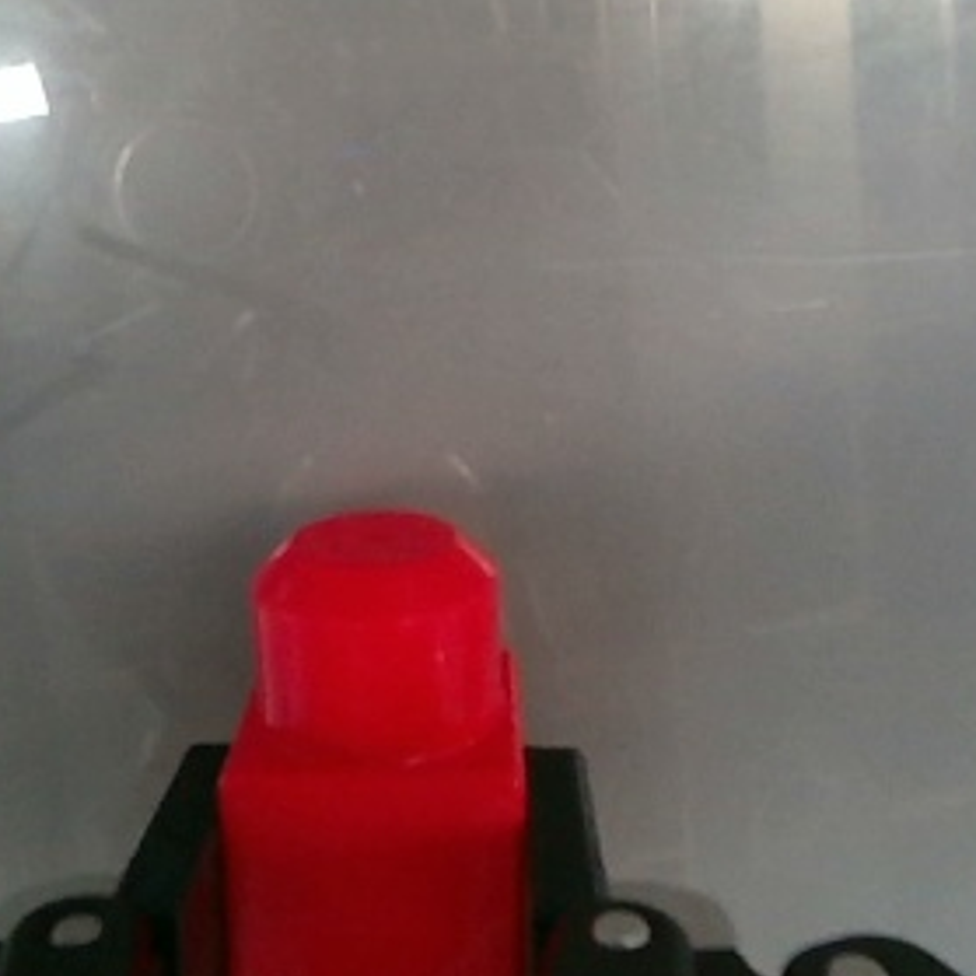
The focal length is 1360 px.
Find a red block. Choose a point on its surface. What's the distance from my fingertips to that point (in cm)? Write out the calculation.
Where the fingertips would meet: at (380, 880), depth ≈ 16.4 cm
Red block: at (372, 788), depth ≈ 13.5 cm
Forward = object depth - fingertip depth = 13.5 - 16.4 = -2.9 cm
Right of the fingertips ≈ 0.1 cm
Down from the fingertips ≈ -2.0 cm
Straight-line distance = sqrt(forward^2 + right^2 + down^2) = sqrt((-2.9)^2 + 0.1^2 + (-2.0)^2) = 3.5 cm
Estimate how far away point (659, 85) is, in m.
0.16
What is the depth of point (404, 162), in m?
0.16
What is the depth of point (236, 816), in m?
0.13
